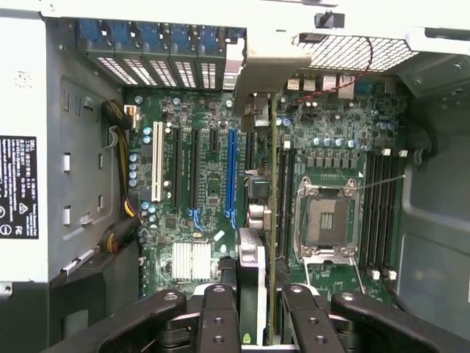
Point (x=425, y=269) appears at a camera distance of 12.1 inches.
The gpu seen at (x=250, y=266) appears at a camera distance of 4.9 inches.
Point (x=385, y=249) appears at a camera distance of 13.6 inches.
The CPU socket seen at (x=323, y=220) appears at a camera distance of 13.4 inches.
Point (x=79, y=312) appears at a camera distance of 8.0 inches.
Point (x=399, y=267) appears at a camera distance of 13.6 inches.
